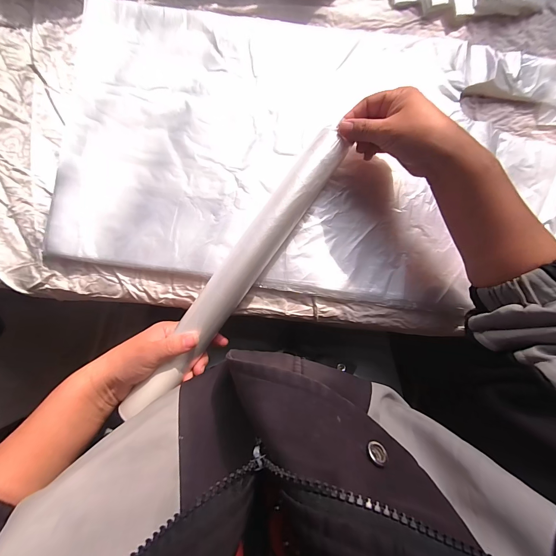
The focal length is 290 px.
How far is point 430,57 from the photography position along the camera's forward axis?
33.4 centimetres

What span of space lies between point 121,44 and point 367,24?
0.969ft

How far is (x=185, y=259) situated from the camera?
32.2 cm

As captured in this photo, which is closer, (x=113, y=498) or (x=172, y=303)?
(x=113, y=498)

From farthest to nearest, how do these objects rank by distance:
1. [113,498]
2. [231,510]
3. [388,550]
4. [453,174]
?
[453,174], [113,498], [231,510], [388,550]

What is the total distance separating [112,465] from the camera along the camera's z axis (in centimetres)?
18.9

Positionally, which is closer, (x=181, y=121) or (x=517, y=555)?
(x=517, y=555)

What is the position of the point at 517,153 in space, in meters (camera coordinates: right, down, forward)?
(0.276, -0.145, 0.329)

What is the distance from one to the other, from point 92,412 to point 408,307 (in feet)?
1.136

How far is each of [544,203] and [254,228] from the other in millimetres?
333

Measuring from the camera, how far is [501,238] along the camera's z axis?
23.6 centimetres

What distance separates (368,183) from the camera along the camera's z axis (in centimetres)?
33.3

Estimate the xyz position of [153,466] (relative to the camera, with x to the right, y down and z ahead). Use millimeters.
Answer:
(-82, 123, 189)

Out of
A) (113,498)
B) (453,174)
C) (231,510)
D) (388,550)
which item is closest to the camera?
(388,550)

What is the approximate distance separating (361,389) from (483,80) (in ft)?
1.224

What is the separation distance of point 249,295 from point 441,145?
23.9cm

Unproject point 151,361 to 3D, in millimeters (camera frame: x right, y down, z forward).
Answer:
(-121, 79, 273)

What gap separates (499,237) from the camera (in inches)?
9.32

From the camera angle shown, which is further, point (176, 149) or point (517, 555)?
point (176, 149)

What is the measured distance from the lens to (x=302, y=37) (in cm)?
33.8

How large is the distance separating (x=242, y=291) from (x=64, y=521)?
0.203 m

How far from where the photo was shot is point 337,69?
1.119ft

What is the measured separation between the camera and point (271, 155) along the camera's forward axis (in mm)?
332
